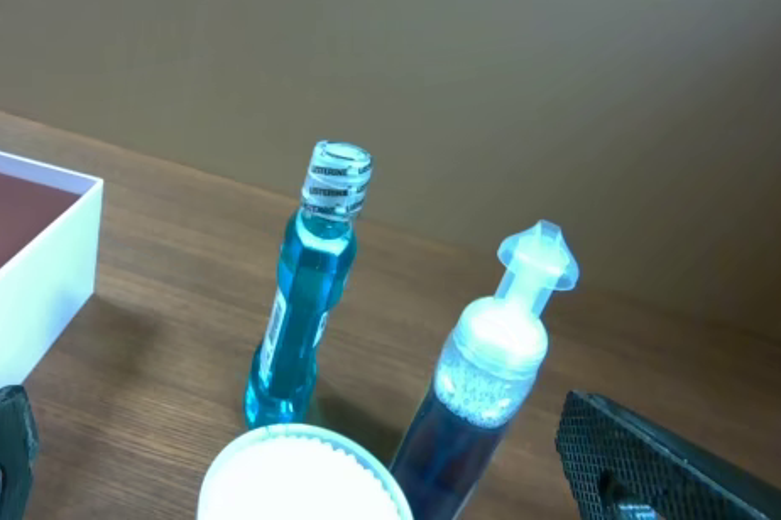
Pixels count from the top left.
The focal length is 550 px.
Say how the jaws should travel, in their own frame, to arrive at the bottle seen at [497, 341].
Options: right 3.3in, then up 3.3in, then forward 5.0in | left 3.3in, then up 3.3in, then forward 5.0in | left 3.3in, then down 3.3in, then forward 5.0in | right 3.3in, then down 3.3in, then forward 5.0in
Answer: right 3.3in, then down 3.3in, then forward 5.0in
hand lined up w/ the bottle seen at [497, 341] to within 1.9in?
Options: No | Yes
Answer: No
